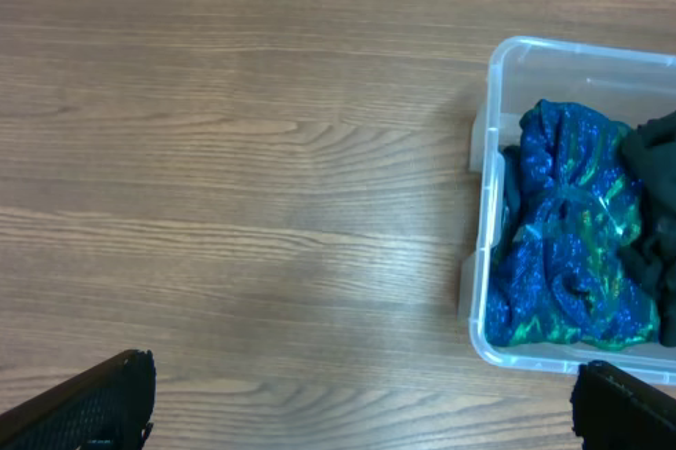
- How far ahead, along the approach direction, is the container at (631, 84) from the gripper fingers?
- Roughly 365 mm.
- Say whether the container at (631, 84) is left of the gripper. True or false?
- False.
